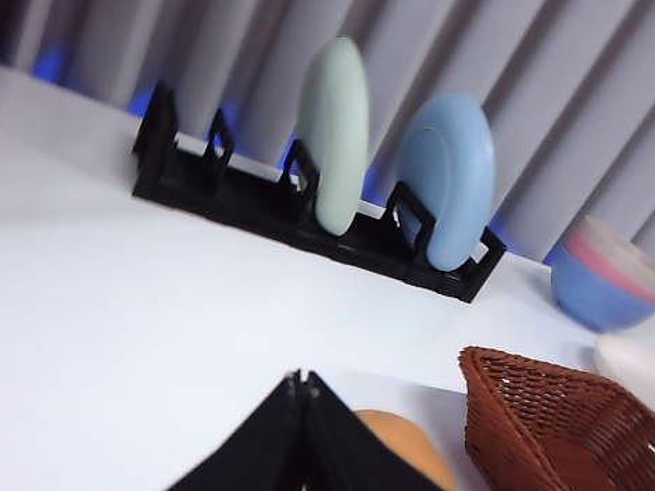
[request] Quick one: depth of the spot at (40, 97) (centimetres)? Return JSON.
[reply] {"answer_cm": 67.1}
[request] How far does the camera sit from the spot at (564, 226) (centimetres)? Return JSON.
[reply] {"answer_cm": 106.4}
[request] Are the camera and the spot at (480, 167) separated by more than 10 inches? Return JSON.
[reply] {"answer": true}
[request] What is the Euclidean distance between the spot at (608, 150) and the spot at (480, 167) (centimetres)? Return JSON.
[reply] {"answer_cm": 47.7}
